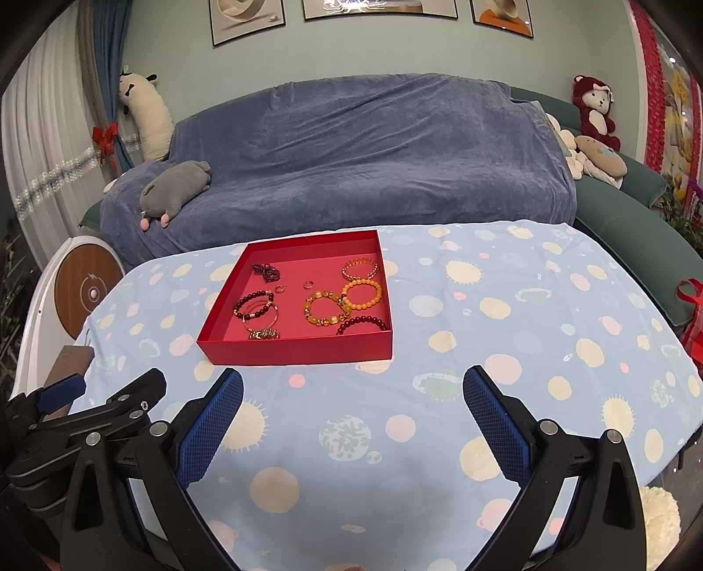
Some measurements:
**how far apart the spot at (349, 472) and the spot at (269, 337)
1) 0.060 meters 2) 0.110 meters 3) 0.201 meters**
3

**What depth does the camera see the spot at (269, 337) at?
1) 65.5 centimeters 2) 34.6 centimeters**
2

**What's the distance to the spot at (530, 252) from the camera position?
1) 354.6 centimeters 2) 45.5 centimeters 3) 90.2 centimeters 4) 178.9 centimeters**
2

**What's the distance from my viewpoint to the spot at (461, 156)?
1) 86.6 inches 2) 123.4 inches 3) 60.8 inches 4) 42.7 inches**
4

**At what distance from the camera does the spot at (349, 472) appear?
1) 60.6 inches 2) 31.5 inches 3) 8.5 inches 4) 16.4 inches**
3

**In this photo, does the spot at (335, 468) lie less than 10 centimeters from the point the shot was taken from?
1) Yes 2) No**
2

